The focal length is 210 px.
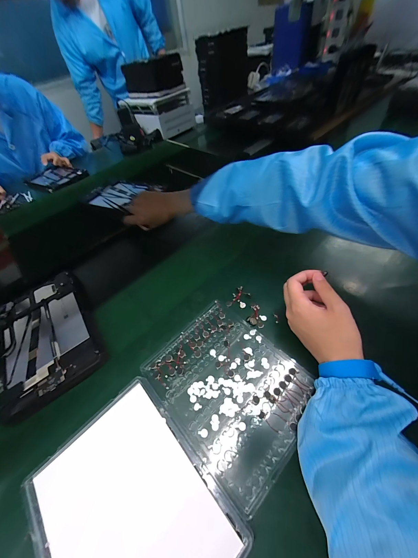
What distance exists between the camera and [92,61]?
4.132ft

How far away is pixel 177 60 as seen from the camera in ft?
2.765

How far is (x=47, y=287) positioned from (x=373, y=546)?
0.572 meters

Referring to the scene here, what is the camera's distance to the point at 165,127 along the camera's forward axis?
89.5 centimetres

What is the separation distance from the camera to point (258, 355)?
12.35 inches

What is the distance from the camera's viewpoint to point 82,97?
1.340 metres

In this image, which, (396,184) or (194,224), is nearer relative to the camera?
(396,184)

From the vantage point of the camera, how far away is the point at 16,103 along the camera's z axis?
86.1 cm

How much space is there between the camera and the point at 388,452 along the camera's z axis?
6.73 inches

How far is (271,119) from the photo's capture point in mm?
863

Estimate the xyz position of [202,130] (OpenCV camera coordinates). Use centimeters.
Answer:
(-3.0, -70.6, 99.0)

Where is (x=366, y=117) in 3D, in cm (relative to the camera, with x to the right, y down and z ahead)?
(69.2, -71.0, 91.6)

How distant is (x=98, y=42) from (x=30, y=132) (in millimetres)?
735

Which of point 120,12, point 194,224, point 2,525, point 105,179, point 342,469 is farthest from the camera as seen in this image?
point 120,12

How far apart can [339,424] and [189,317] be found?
24.6cm

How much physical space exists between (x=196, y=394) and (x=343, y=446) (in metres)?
0.173

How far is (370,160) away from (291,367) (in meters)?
0.278

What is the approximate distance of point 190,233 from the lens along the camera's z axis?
59.2 cm

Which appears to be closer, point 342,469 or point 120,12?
point 342,469

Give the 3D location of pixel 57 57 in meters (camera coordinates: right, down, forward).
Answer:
(-1.141, -1.667, 1.569)

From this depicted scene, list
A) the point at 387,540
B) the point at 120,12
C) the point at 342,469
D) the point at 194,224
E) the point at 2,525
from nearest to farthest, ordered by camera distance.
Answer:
the point at 387,540, the point at 342,469, the point at 2,525, the point at 194,224, the point at 120,12

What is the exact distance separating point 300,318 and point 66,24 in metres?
1.834

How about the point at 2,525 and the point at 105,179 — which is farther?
the point at 105,179
